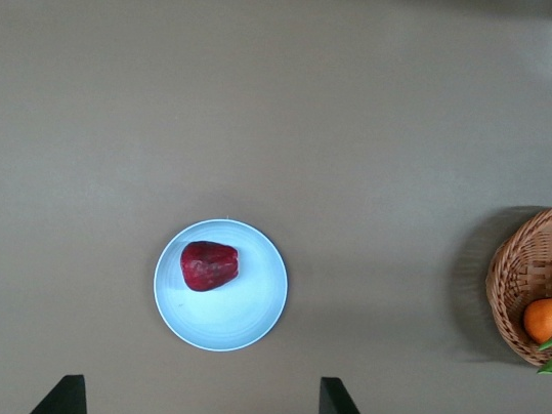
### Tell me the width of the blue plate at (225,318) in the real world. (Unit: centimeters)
19.8 cm or so.

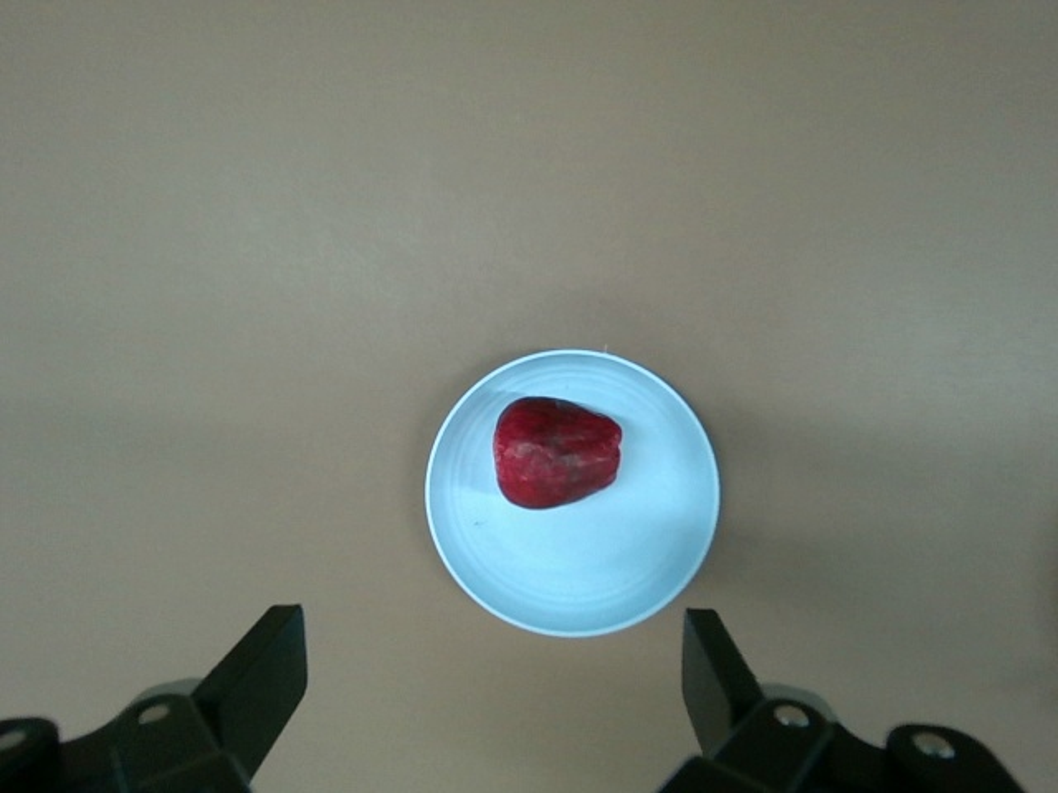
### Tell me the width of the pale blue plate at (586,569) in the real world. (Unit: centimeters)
19.9 cm or so.

